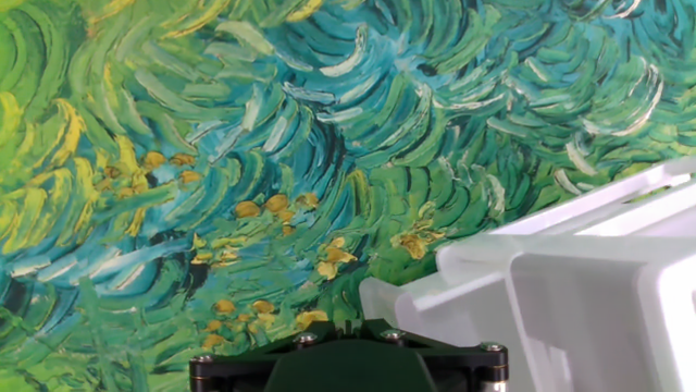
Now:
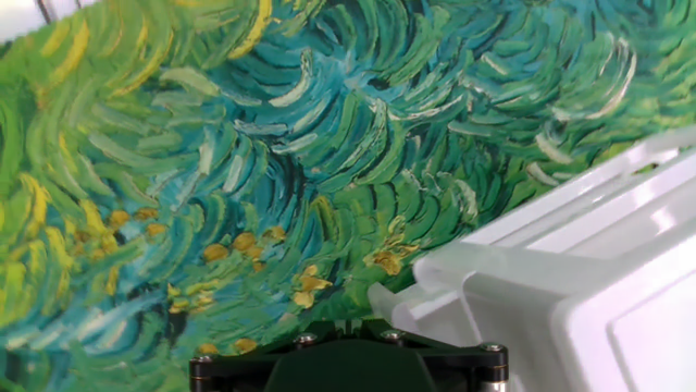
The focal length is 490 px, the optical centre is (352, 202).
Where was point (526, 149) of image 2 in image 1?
[556, 155]
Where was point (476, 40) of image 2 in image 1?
[522, 44]
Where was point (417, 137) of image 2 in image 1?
[456, 127]
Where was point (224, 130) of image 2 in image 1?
[273, 89]
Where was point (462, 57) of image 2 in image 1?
[508, 57]
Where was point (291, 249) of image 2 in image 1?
[322, 218]
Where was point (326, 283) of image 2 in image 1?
[351, 257]
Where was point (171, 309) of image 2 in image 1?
[193, 260]
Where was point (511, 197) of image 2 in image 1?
[537, 200]
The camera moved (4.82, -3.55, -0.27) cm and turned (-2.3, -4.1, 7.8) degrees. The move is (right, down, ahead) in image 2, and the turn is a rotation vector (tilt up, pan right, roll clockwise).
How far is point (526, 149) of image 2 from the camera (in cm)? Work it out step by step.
Match in image 1: (556, 155)
Lens distortion: small
With the camera's turn undone = (556, 155) rotated by (2.3, 4.1, -7.8) degrees = (590, 102)
Disparity in x = 590 − 526 = 64 px
Pixels from centre = 590 − 352 = 238 px
Depth = (focal length × move right − pixels from centre × move ahead) / disparity = (490 × 4.82 − 238 × (-0.27)) / 64 = (2361.8 − (-64.26)) / 64 = 2426.06 / 64 = 37.9 cm
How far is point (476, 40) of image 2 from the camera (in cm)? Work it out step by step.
Match in image 1: (522, 44)
Lens distortion: small
With the camera's turn undone = (522, 44) rotated by (2.3, 4.1, -7.8) degrees = (539, -8)
Disparity in x = 539 − 476 = 63 px
Pixels from centre = 539 − 352 = 187 px
Depth = (focal length × move right − pixels from centre × move ahead) / disparity = (490 × 4.82 − 187 × (-0.27)) / 63 = (2361.8 − (-50.49)) / 63 = 2412.29 / 63 = 38.3 cm
